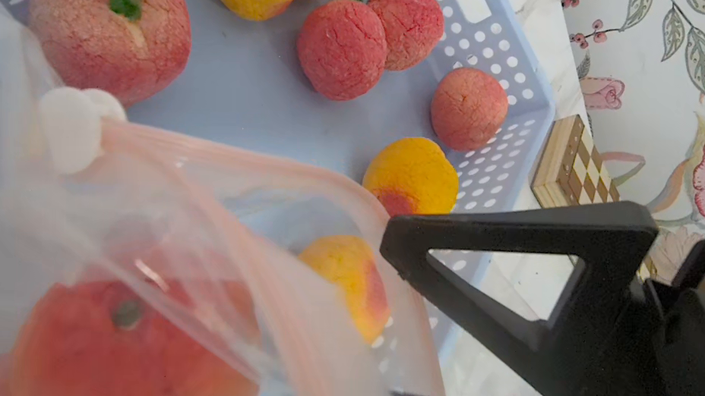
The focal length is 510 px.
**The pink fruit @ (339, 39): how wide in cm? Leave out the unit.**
5.6

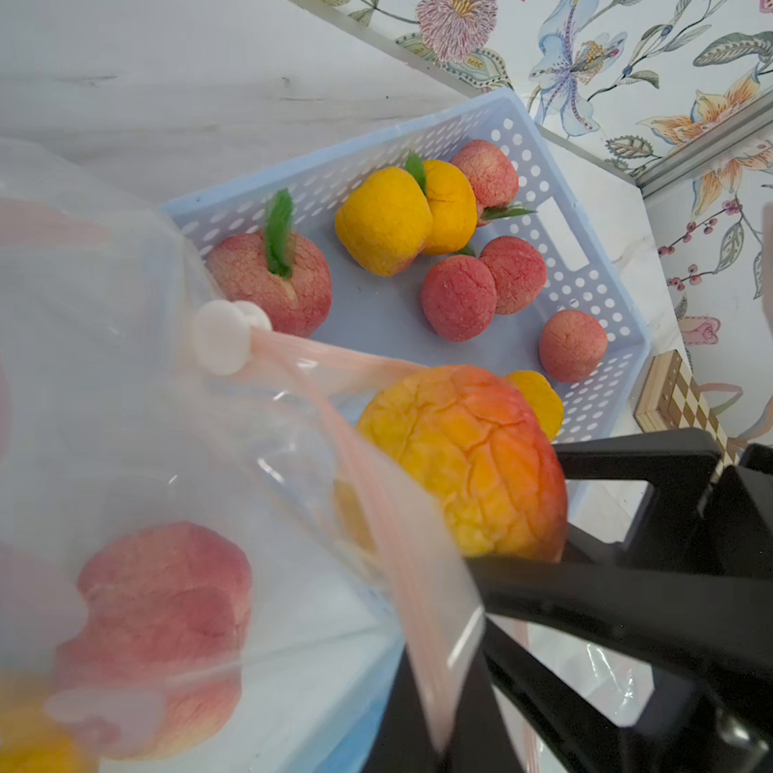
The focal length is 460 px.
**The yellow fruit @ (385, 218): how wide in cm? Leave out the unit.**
5.9

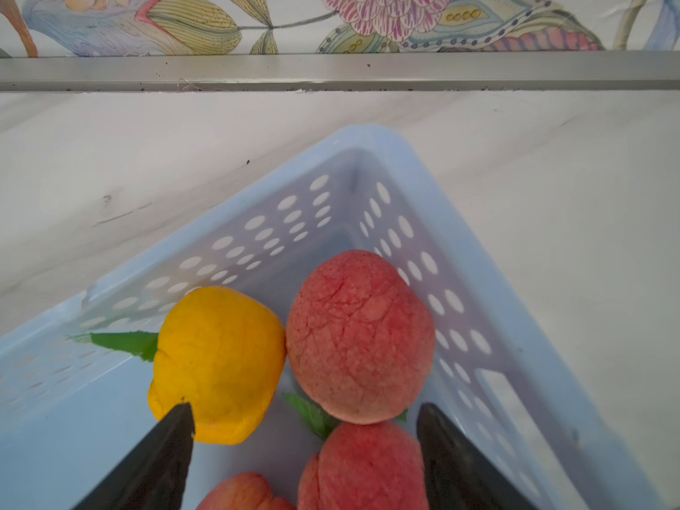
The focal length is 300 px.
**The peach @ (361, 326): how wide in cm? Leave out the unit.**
5.4

